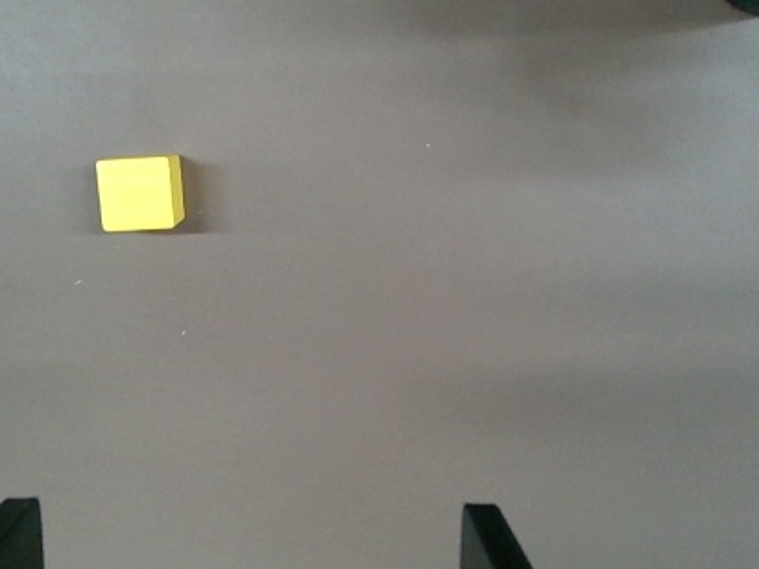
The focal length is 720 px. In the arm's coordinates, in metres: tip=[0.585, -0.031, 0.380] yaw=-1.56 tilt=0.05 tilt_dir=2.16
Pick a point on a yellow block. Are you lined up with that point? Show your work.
Yellow block: pixel (139, 185)
Going straight down, the gripper lands at: (308, 268)
Gap right in the picture ≈ -0.112 m
Gap up in the picture ≈ 0.065 m
Picture right, in the arm's axes = (cos(yaw), sin(yaw)) = (cos(-1.56), sin(-1.56)) = (0.011, -1.000)
Picture up, in the arm's axes = (-sin(yaw), cos(yaw)) = (1.000, 0.011)
Move = gap right · picture right + gap up · picture up = -0.112 · (0.011, -1.000) + 0.065 · (1.000, 0.011) = (0.064, 0.113) m
New position = tip + move = (0.585, -0.031) + (0.064, 0.113) = (0.649, 0.082) m
Length of the move = √(0.064² + 0.113²) = 0.130 m
Lined up (within 0.02 m)? 0.130 ≥ 0.02, so no
